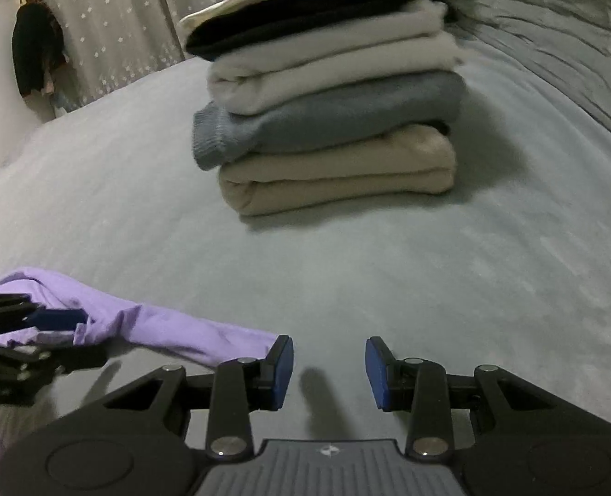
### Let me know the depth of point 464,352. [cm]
Roughly 15.4 cm.

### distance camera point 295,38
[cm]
Roughly 20.2 cm.

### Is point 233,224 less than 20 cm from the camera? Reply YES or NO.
NO.

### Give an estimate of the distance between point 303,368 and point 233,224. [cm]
Roughly 15.7 cm.

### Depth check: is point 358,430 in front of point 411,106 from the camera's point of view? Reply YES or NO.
YES.

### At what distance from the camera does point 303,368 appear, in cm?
Roughly 17.6 cm.

